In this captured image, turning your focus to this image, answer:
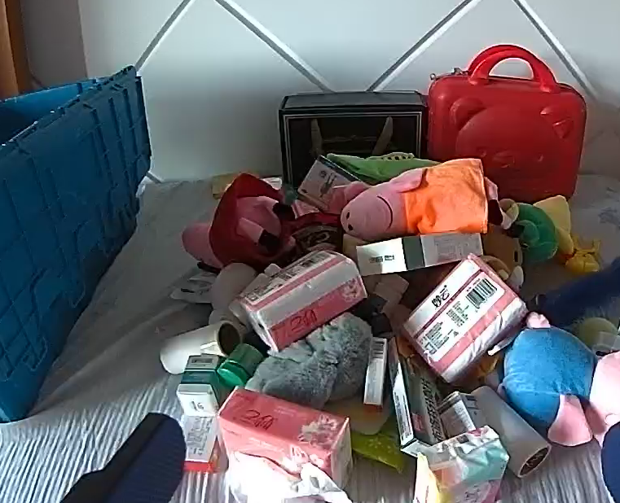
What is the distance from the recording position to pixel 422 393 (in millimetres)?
480

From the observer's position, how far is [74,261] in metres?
0.621

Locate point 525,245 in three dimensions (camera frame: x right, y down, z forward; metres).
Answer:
(0.297, -0.010, 0.650)

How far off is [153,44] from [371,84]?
482 millimetres

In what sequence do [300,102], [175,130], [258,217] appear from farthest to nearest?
[175,130] > [300,102] > [258,217]

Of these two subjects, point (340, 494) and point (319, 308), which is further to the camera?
point (319, 308)

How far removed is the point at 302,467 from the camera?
41.2 cm

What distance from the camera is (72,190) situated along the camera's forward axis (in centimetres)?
61.3

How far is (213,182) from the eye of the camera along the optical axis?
3.546 ft

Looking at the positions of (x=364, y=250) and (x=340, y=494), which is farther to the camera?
(x=364, y=250)

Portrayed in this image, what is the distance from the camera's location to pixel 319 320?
1.701ft

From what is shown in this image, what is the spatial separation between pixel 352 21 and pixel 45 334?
799 mm

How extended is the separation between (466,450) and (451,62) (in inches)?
32.71

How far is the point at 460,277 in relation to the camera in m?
0.518

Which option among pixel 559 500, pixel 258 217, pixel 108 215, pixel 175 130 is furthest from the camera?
pixel 175 130

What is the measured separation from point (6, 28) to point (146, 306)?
0.718 m

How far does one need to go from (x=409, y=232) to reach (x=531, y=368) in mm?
227

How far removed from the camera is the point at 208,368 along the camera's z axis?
0.531 meters

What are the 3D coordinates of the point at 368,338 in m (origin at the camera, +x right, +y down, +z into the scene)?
(0.059, 0.088, 0.501)

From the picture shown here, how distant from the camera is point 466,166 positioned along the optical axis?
1.918ft

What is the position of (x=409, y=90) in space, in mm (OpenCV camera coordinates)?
(202, -343, 1008)

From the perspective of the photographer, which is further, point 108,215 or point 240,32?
point 240,32

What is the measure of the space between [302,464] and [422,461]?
10.5 centimetres
